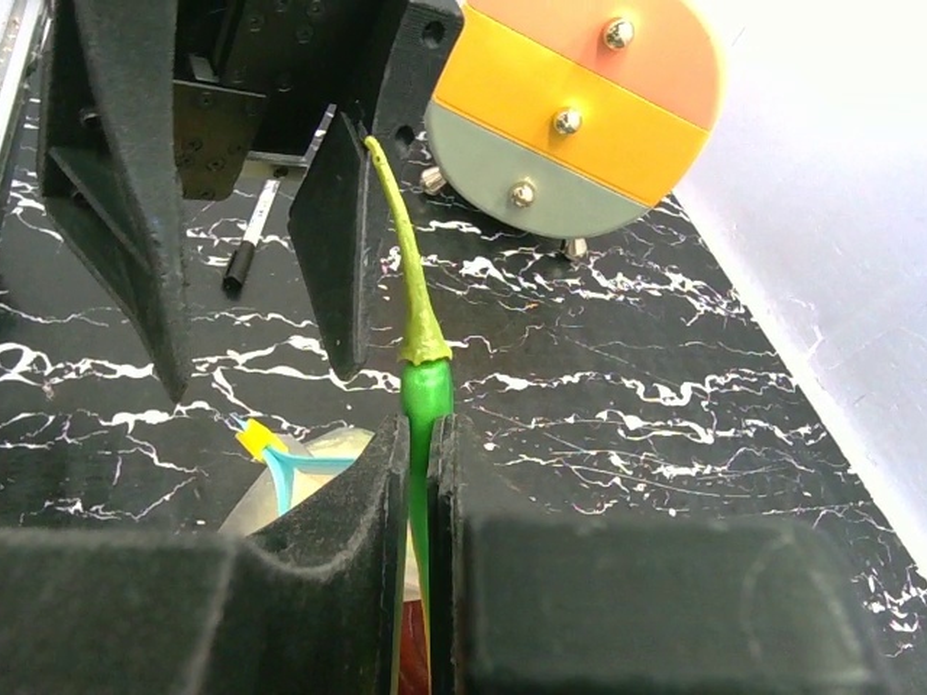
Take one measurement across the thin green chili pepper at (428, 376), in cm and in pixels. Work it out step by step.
Real span ≈ 1.1 cm
Edges: (401, 379), (449, 374)
Span in the image = √((449 − 401)² + (379 − 374)²) = 48 px
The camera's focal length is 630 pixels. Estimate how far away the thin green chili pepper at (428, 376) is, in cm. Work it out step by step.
Distance from the camera = focal length × real span / span in the image = 630 × 1.1 / 48 = 14.4 cm
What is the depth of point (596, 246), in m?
0.67
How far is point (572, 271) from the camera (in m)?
0.62
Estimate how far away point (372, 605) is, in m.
0.07
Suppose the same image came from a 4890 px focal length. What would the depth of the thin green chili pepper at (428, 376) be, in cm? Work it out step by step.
Distance from the camera = focal length × real span / span in the image = 4890 × 1.1 / 48 = 112.1 cm
